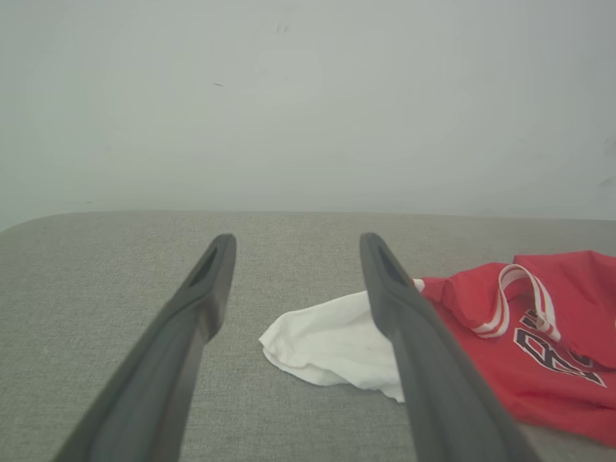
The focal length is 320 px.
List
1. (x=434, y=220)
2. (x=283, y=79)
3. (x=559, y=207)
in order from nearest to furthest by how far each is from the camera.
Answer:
(x=434, y=220) < (x=283, y=79) < (x=559, y=207)

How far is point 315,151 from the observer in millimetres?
592

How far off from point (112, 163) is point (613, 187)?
107.4 centimetres

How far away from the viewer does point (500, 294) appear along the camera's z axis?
0.929 ft

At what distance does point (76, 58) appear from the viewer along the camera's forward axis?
0.482m

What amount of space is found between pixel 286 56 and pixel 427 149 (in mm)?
316

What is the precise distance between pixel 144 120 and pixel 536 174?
78.8 cm

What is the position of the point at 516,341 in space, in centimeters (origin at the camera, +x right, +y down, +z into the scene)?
(17.3, 9.1, 25.7)

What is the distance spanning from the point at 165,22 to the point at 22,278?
1.349ft

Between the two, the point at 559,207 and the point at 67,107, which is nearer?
the point at 67,107

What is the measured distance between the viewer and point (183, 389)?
0.065 meters

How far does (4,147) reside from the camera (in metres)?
0.540

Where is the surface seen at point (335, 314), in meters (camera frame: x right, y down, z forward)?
(0.023, 0.071, 0.269)

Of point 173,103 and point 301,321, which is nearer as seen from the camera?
point 301,321

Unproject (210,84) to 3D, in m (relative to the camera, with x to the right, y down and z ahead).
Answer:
(-0.165, -0.246, 0.519)

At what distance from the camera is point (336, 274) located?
0.330 meters

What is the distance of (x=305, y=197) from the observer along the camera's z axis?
0.636 m

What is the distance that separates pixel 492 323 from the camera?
0.261 meters

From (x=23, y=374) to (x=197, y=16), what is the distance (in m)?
0.503

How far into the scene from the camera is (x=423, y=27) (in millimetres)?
502

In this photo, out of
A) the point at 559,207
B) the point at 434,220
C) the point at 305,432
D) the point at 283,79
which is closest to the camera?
the point at 305,432

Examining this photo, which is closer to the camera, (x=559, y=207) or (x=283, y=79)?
(x=283, y=79)

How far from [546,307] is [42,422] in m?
0.376
